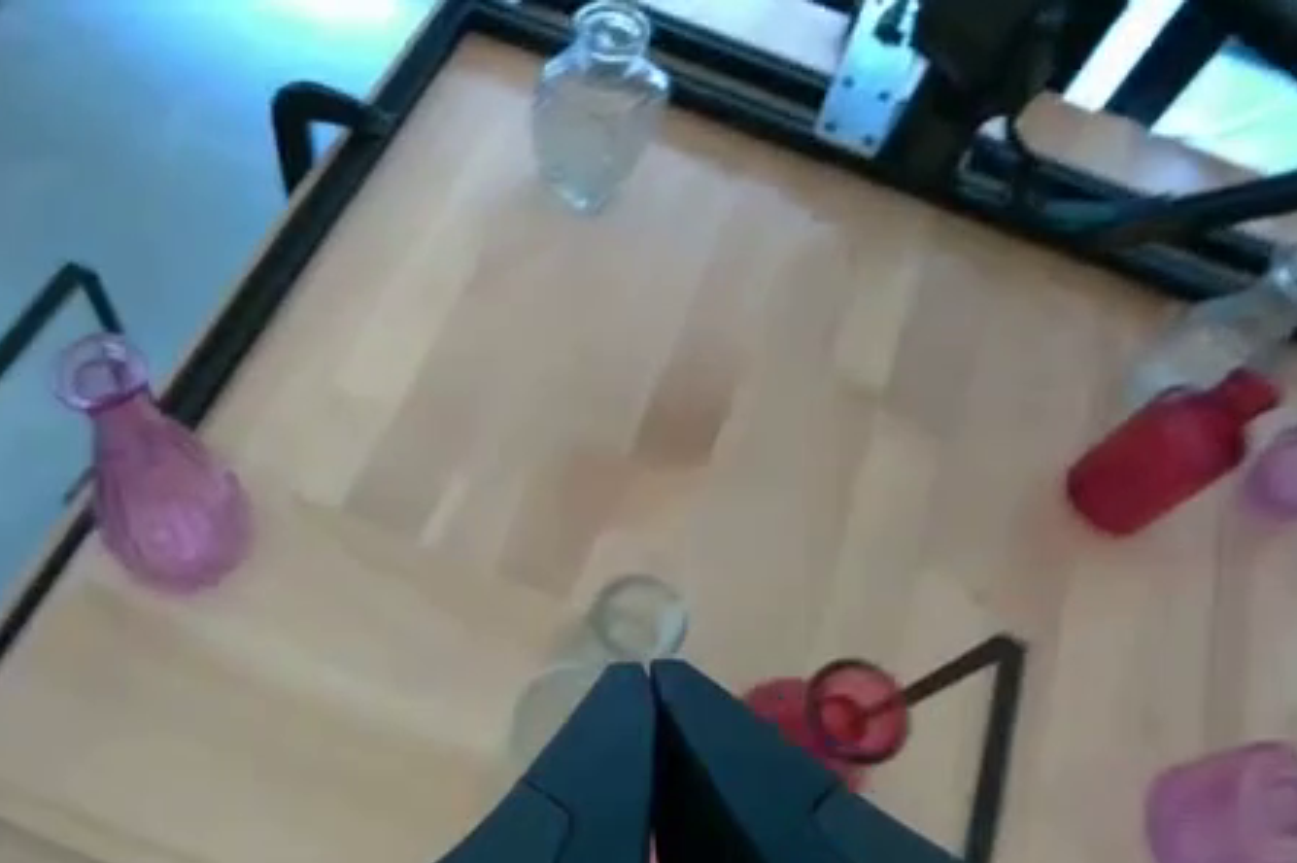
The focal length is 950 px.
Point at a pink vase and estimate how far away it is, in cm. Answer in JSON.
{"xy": [173, 511], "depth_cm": 42.9}
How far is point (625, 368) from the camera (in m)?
0.61
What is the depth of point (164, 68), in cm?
178.4
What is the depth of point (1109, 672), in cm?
56.0
